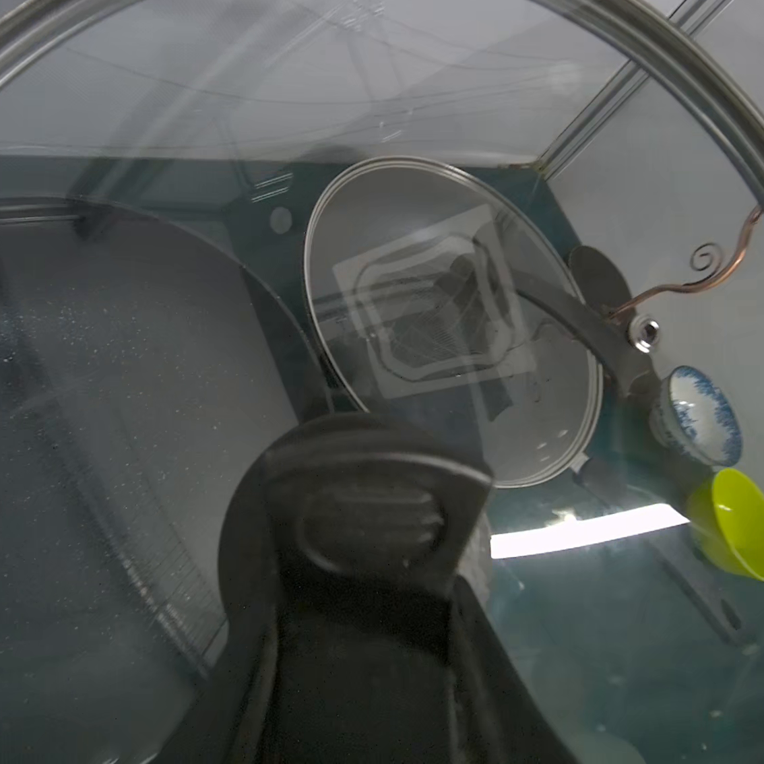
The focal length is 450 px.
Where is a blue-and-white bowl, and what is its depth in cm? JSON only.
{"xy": [694, 420], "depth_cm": 56.1}
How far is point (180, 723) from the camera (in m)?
0.062
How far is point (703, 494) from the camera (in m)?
0.521
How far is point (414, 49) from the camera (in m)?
0.459
